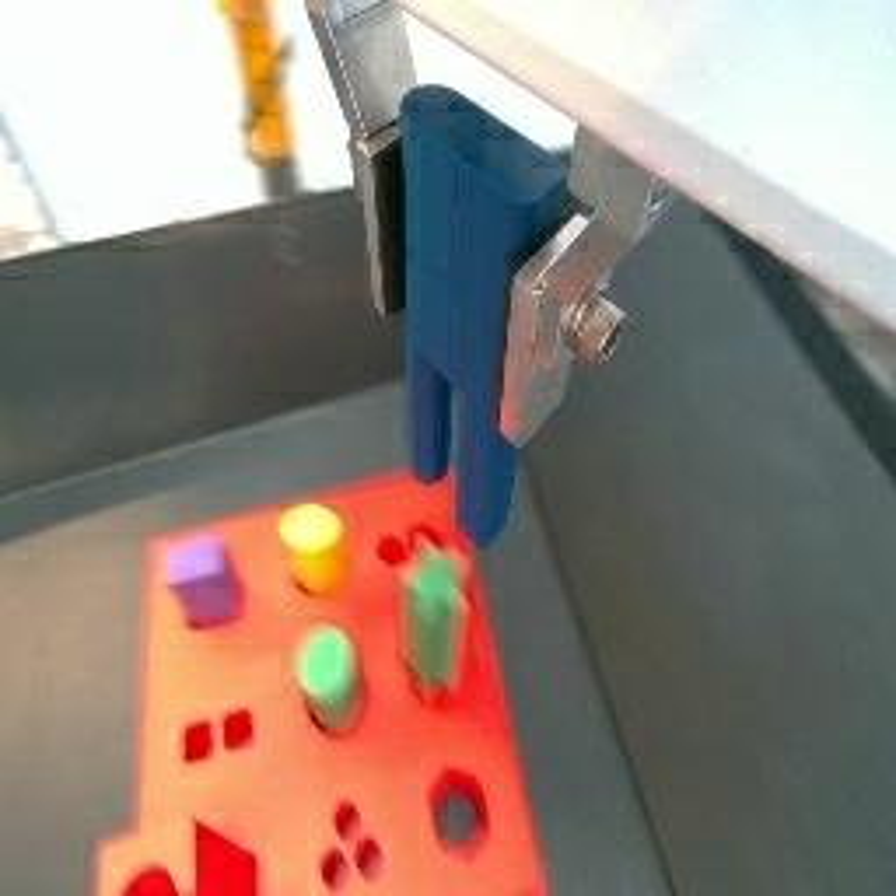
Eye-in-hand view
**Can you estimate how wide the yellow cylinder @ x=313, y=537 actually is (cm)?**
About 3.4 centimetres across.

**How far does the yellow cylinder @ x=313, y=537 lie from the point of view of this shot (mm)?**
352 millimetres, roughly.

